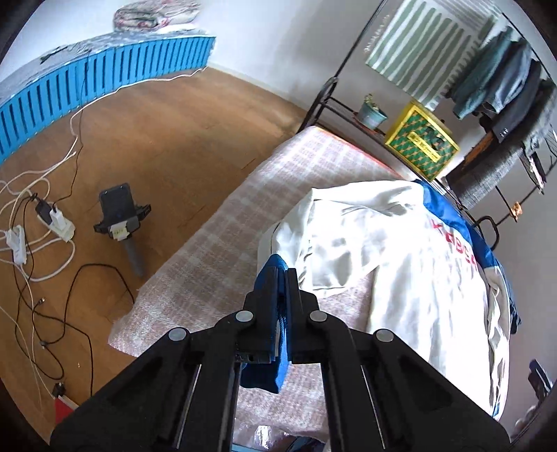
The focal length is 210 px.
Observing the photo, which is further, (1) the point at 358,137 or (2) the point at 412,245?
(1) the point at 358,137

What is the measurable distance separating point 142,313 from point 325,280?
8.63 inches

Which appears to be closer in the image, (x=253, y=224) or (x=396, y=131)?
(x=253, y=224)

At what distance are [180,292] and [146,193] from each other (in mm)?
505

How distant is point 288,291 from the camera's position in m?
0.098

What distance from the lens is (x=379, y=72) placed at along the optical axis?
767 millimetres

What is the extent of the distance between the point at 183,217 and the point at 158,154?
0.300m

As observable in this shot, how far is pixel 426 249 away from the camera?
0.365 meters

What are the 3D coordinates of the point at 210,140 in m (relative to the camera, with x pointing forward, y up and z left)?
(0.827, 0.331, 0.290)

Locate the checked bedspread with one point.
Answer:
(251,215)

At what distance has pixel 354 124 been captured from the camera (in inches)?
36.45

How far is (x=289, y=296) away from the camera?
0.310 feet

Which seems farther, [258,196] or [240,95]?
[240,95]

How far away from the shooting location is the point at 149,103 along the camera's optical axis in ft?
2.773

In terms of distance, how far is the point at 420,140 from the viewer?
0.832 metres

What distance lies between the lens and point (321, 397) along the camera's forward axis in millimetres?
168

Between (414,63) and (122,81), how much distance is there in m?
1.609

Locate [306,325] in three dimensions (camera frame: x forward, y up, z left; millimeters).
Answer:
(76, -41, -11)
